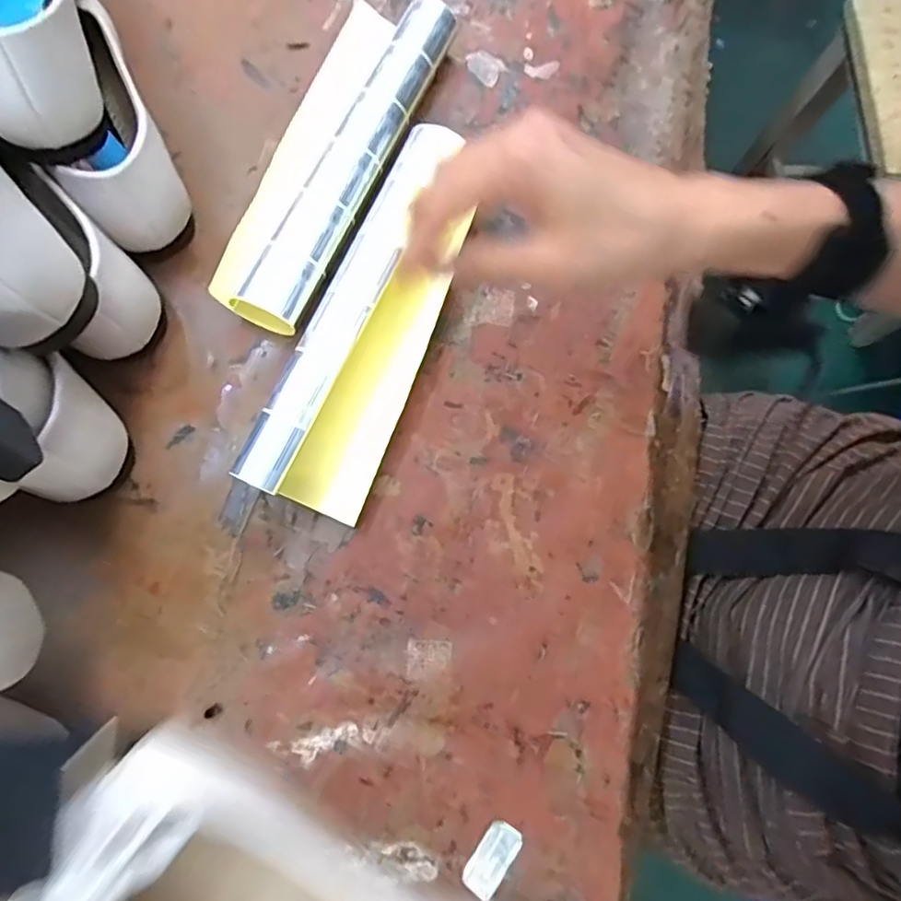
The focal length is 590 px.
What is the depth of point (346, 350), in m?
0.346
